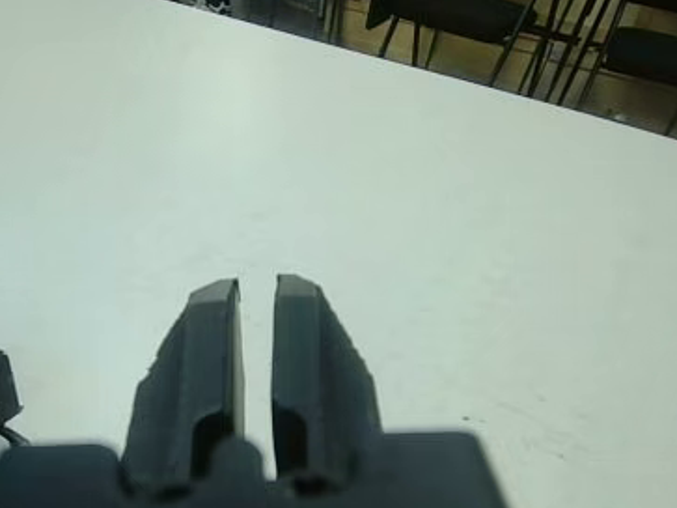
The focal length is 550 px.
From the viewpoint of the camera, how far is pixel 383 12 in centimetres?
226.6

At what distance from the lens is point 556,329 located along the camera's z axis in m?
0.297

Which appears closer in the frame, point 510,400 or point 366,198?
point 510,400

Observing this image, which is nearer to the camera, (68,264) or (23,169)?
(68,264)

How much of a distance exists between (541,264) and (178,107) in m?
0.295

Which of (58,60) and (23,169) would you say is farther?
(58,60)

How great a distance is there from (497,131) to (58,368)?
39.5 centimetres

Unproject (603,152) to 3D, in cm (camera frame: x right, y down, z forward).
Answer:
(20.7, -7.8, 48.6)

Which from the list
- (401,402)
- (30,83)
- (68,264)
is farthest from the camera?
(30,83)

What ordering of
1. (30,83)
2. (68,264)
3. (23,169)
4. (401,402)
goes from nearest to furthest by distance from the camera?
1. (401,402)
2. (68,264)
3. (23,169)
4. (30,83)

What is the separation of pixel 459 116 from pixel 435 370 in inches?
11.94

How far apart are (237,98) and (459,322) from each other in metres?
0.291

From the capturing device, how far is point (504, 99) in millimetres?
553

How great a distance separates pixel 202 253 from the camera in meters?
0.301

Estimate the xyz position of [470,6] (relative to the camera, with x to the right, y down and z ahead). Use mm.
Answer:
(446, -849, 2112)

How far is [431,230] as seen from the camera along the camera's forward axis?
0.356 metres

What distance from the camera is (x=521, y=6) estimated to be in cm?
216.5

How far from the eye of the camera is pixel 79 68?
1.588 ft

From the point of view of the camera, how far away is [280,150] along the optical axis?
0.413 m

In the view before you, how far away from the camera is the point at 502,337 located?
11.25 inches

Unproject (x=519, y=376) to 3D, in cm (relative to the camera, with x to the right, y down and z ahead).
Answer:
(8.3, 5.7, 26.6)

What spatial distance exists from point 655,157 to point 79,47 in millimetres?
513

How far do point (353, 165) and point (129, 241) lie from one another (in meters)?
0.176
